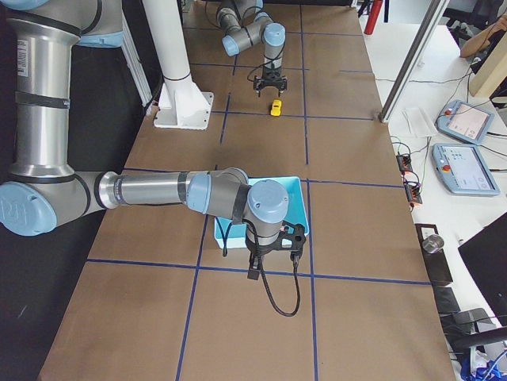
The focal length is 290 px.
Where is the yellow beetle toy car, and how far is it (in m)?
(276, 111), 1.459 m
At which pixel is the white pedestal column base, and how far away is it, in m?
(181, 103), 1.373 m
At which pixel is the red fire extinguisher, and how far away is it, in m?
(373, 14), 2.013 m
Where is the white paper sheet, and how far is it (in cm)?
(419, 125), 156.4 cm
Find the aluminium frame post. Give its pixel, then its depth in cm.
(435, 12), 101.6 cm
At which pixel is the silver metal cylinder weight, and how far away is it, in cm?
(433, 243), 109.1 cm
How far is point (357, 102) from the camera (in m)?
1.528
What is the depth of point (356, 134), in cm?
139.7
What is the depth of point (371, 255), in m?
1.052
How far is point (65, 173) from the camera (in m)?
0.610
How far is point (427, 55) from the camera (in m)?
1.965
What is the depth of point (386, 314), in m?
0.934
